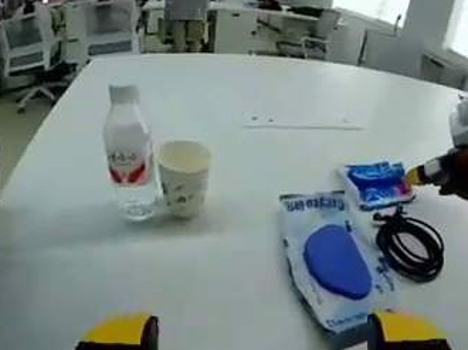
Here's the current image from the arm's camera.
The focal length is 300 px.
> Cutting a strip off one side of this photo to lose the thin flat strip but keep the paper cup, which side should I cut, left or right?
right
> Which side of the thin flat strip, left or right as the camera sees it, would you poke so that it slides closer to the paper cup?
right
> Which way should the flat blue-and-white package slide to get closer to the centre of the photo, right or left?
left
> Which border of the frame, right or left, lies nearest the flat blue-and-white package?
right
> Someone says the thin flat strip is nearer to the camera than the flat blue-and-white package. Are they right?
no
